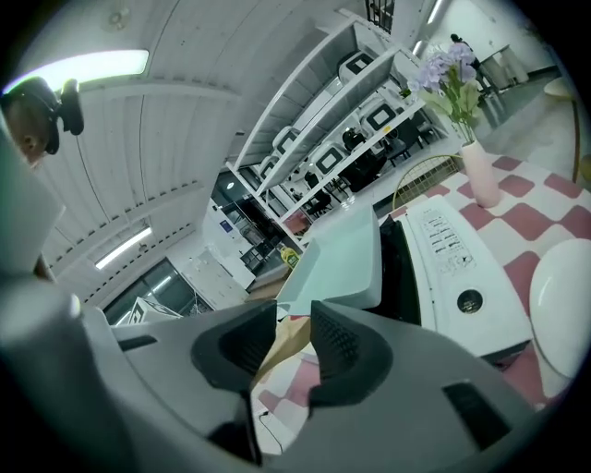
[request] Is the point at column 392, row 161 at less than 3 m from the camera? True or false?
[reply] True.
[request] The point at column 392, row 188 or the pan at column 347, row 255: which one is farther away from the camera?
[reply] The point at column 392, row 188.
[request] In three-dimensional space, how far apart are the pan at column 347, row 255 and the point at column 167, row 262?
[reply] 4.60 m.
